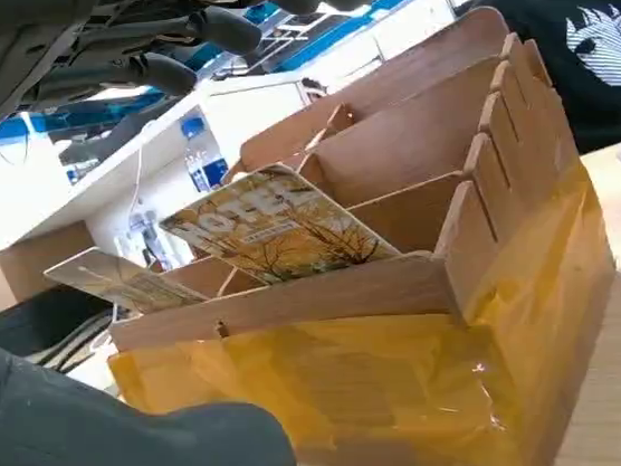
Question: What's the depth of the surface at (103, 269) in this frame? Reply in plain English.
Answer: Along the camera's viewing axis, the surface at (103, 269) is 7.0 in out.

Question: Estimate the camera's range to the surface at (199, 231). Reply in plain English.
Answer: Measured from the camera, the surface at (199, 231) is 5.4 in away.

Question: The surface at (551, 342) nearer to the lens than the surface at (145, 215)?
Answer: Yes

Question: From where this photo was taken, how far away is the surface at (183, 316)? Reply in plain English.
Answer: Relative to the camera, the surface at (183, 316) sits at a depth of 7.7 in.

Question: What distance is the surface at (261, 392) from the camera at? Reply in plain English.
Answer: The surface at (261, 392) has a depth from the camera of 7.2 in.

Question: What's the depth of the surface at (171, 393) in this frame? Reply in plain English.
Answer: The surface at (171, 393) lies at roughly 8.6 in from the camera.

